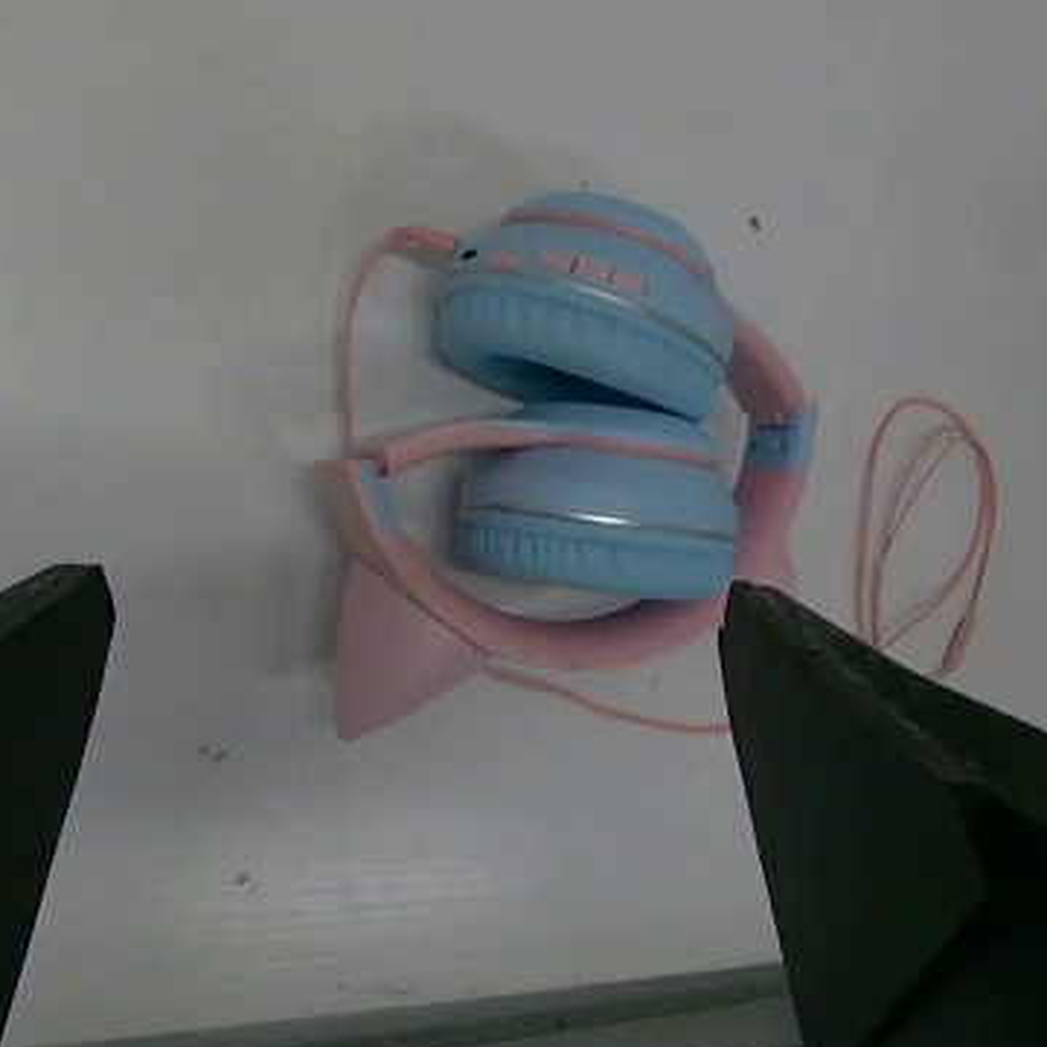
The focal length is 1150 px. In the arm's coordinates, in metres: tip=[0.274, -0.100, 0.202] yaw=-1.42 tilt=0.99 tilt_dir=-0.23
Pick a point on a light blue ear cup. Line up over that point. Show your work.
Light blue ear cup: pixel (554, 516)
Where the gripper would land: (90, 529)
Offset right in the image ≈ 0.111 m
Offset up in the image ≈ 0.005 m
Image right, in the arm's axes = (cos(yaw), sin(yaw)) = (cos(-1.42), sin(-1.42)) = (0.150, -0.989)
Image up, in the arm's axes = (-sin(yaw), cos(yaw)) = (0.989, 0.150)
Move = offset right × image right + offset up × image up = 0.111 × (0.150, -0.989) + 0.005 × (0.989, 0.150) = (0.022, -0.109) m
Goal = tip + move = (0.274, -0.100) + (0.022, -0.109) = (0.296, -0.209) m
Distance to move = √(0.022² + (-0.109)²) = 0.111 m
Lined up before the move (within 0.02 m)? 0.111 ≥ 0.02, so no
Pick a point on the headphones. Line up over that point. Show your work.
Headphones: pixel (580, 306)
Where the gripper would land: (90, 529)
Offset right in the image ≈ 0.114 m
Offset up in the image ≈ 0.063 m
Image right, in the arm's axes = (cos(yaw), sin(yaw)) = (cos(-1.42), sin(-1.42)) = (0.150, -0.989)
Image up, in the arm's axes = (-sin(yaw), cos(yaw)) = (0.989, 0.150)
Move = offset right × image right + offset up × image up = 0.114 × (0.150, -0.989) + 0.063 × (0.989, 0.150) = (0.079, -0.103) m
Goal = tip + move = (0.274, -0.100) + (0.079, -0.103) = (0.353, -0.203) m
Distance to move = √(0.079² + (-0.103)²) = 0.130 m
Lined up before the move (within 0.02 m)? 0.130 ≥ 0.02, so no
